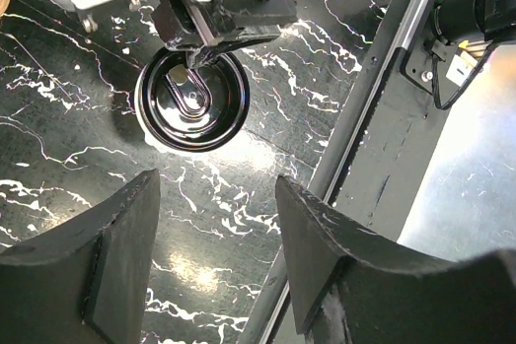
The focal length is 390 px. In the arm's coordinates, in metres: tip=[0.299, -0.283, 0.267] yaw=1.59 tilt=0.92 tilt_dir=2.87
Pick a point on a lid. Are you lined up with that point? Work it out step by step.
Lid: at (194, 109)
Spot straight below the gripper: (131, 151)
Error right in the picture: about 0.038 m
Error up in the picture: about 0.038 m
Picture right, in the arm's axes = (cos(yaw), sin(yaw)) = (cos(1.59), sin(1.59)) = (-0.019, 1.000)
Picture up, in the arm's axes = (-sin(yaw), cos(yaw)) = (-1.000, -0.019)
Move = error right * picture right + error up * picture up = 0.038 * (-0.019, 1.000) + 0.038 * (-1.000, -0.019) = (-0.039, 0.037) m
Target = tip + move = (0.299, -0.283) + (-0.039, 0.037) = (0.260, -0.246) m
Length of the move = sqrt((-0.039)^2 + 0.037^2) = 0.054 m
Lined up (within 0.02 m)? 0.054 >= 0.02, so no
